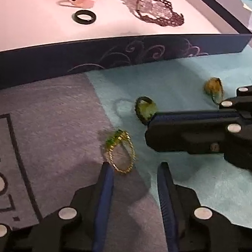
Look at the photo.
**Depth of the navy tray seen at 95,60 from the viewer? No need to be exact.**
approximately 0.17 meters

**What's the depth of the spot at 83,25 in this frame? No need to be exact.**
approximately 0.20 meters

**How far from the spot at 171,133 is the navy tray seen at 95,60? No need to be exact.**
approximately 0.08 meters

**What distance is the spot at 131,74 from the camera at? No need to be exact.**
approximately 0.18 meters

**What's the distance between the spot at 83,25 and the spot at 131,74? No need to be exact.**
approximately 0.07 meters

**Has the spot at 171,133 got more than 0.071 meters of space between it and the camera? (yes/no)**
yes

